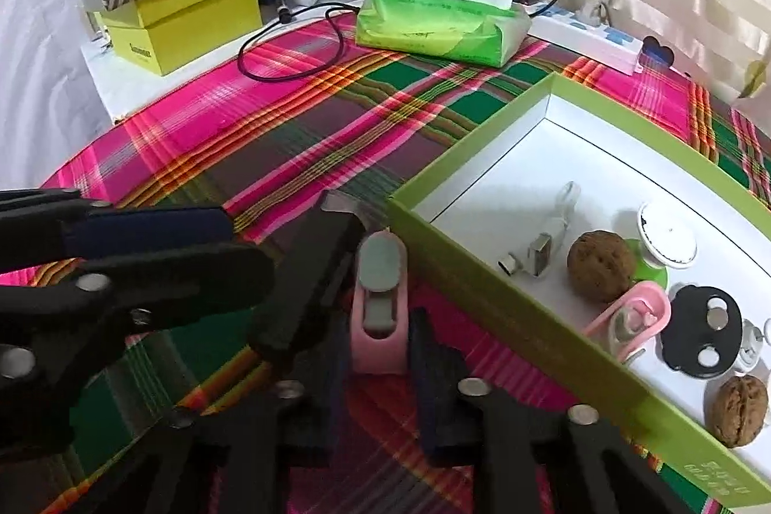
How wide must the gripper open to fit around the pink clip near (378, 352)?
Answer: 0.7 inches
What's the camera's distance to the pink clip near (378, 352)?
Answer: 4.1 inches
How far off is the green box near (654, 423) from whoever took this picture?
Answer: 3.0 inches
